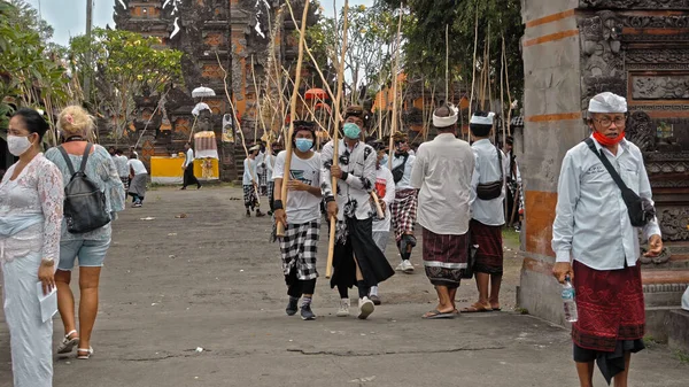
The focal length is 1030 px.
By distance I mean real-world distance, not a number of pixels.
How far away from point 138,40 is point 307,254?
135 ft

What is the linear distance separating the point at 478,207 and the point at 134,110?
42810mm

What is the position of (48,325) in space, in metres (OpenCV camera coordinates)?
(-1.68, 0.75, 5.84)

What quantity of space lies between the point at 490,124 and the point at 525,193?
92 cm

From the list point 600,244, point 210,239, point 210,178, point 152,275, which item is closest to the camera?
point 600,244

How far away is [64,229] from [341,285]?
274 centimetres

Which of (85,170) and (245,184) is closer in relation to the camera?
(85,170)

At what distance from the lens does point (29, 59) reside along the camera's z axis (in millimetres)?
9766

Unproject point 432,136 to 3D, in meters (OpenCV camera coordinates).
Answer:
(2.74, -1.79, 31.94)

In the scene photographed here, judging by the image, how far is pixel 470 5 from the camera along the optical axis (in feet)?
54.6

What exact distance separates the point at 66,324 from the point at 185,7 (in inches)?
1851

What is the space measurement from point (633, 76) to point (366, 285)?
112 inches

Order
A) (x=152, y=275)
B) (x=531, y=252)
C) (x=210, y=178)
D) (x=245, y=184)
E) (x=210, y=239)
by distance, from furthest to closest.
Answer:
(x=210, y=178) > (x=245, y=184) > (x=210, y=239) > (x=152, y=275) > (x=531, y=252)

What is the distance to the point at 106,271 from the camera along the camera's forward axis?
1334 centimetres

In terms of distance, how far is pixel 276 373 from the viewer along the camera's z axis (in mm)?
6414

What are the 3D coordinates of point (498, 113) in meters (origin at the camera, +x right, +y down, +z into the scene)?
(3.12, -1.62, 20.72)

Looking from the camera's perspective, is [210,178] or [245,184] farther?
[210,178]

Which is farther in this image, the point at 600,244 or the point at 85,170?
the point at 85,170

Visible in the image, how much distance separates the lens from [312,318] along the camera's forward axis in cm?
877

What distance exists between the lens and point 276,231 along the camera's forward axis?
28.6ft

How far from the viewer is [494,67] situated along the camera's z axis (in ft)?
61.9

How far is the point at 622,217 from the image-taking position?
5.44 m

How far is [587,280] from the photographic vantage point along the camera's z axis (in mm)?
5516
